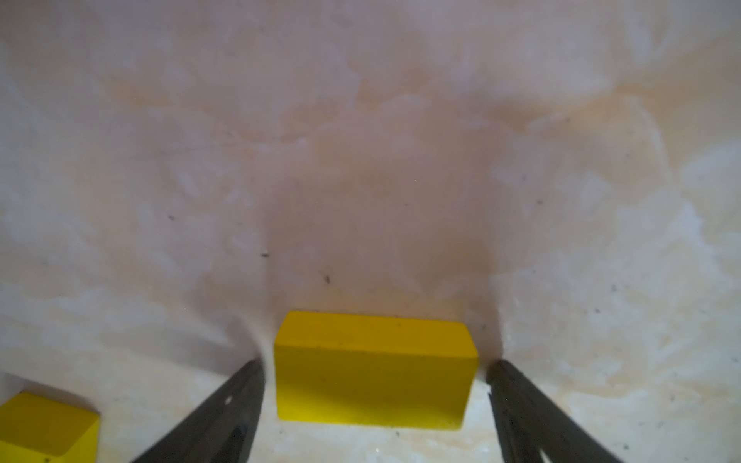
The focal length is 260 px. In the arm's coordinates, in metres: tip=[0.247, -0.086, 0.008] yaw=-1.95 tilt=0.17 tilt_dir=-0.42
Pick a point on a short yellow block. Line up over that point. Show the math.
Short yellow block: at (373, 384)
Going straight down, the gripper lands at: (374, 376)
Offset right in the image ≈ -0.001 m
Offset up in the image ≈ 0.010 m (measured parallel to the ground, though from here the point appears below the landing spot)
Image right, in the arm's axes = (cos(yaw), sin(yaw)) = (cos(-1.95), sin(-1.95)) = (-0.370, -0.929)
Image up, in the arm's axes = (-sin(yaw), cos(yaw)) = (0.929, -0.370)
Move = offset right * image right + offset up * image up = -0.001 * (-0.370, -0.929) + 0.010 * (0.929, -0.370) = (0.010, -0.003) m
Target = tip + move = (0.247, -0.086) + (0.010, -0.003) = (0.257, -0.089) m
Distance to move = sqrt(0.010^2 + (-0.003)^2) = 0.010 m
Lined up already (within 0.02 m)? 0.010 < 0.02, so yes
